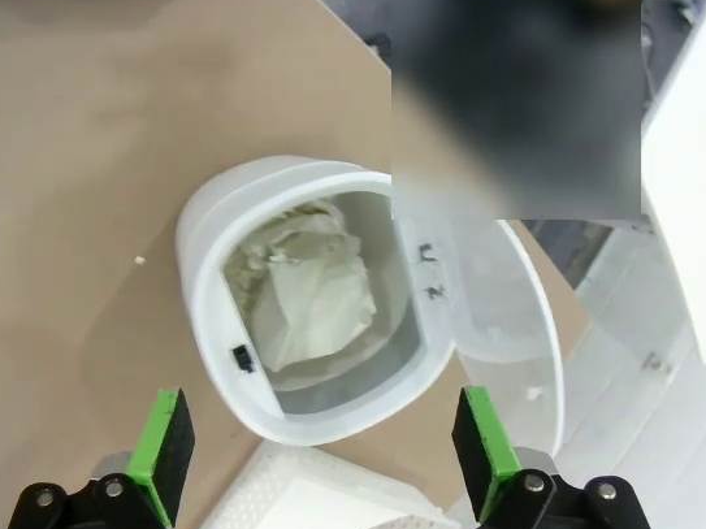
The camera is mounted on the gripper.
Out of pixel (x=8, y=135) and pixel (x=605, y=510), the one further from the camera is pixel (x=8, y=135).
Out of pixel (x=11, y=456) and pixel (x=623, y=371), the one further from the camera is pixel (x=623, y=371).
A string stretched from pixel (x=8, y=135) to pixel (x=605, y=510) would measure 0.35 meters.
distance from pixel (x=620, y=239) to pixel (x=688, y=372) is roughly 0.65 meters
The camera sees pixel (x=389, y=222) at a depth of 0.24 meters.
